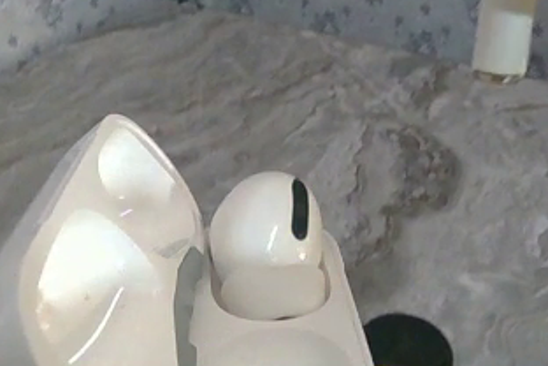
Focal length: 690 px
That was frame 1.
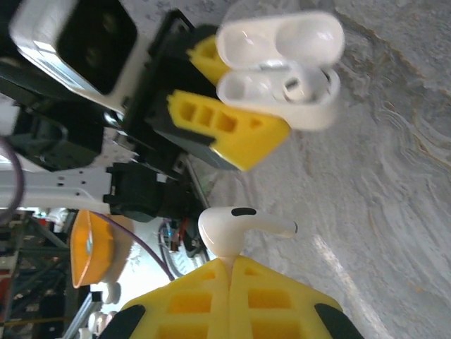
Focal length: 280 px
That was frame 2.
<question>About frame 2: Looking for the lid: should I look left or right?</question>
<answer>Right</answer>
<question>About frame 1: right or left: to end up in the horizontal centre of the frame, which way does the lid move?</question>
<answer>Right</answer>
